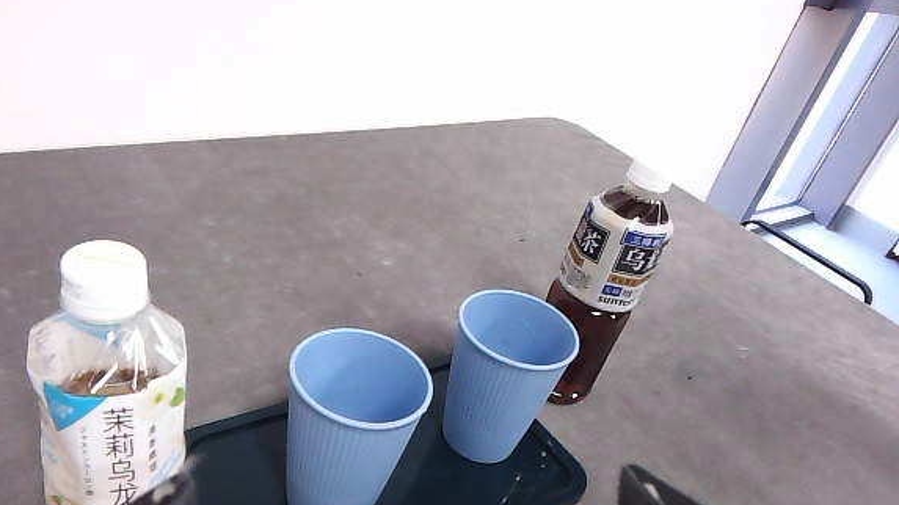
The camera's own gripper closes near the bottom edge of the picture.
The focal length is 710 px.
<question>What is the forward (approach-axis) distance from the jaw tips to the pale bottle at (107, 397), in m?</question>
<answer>0.135 meters</answer>
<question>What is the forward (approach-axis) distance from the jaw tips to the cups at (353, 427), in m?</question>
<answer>0.224 meters</answer>
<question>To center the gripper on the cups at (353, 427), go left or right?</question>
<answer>left</answer>
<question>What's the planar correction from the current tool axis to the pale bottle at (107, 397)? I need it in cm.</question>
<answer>11.4 centimeters to the left and 5.0 centimeters down</answer>
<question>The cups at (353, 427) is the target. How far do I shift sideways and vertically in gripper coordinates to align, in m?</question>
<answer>0.030 meters to the left and 0.112 meters down</answer>
